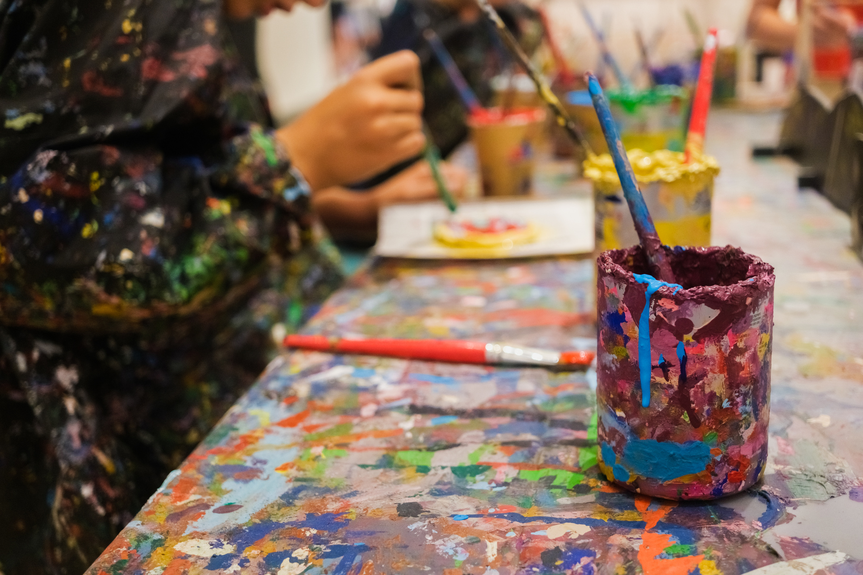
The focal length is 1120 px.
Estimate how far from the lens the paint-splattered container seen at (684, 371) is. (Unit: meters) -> 0.510 m
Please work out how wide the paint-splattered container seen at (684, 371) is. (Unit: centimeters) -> 7.9 cm
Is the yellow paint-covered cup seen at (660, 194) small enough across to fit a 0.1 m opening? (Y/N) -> Y
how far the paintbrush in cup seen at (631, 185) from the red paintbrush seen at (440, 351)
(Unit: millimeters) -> 178 mm
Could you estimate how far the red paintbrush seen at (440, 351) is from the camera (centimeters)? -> 67.3 cm
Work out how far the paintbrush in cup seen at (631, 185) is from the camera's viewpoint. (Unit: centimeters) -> 54.8 cm
